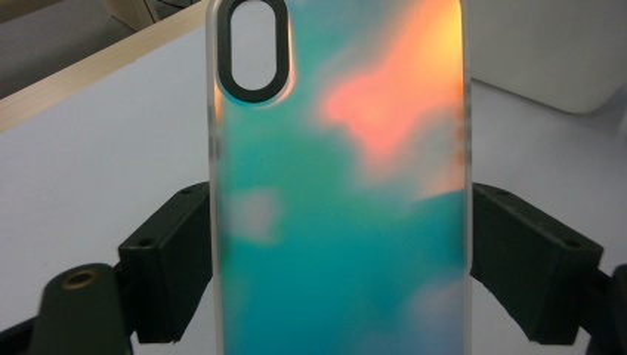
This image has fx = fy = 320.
- Between the surface at <182, 275> and the surface at <482, 102>, which is nearer the lens?
- The surface at <182, 275>
- How much farther from the viewer is the surface at <0, 185> than the surface at <565, 293>?
- Roughly 0.188 metres
- Does the camera see the surface at <197, 150> at a greater distance than the surface at <463, 268>?
- Yes
- What's the depth to the surface at <463, 278>?
- Roughly 0.082 metres
- Please determine how far apart the surface at <565, 293> and the surface at <197, 150> are.
- Roughly 0.253 metres
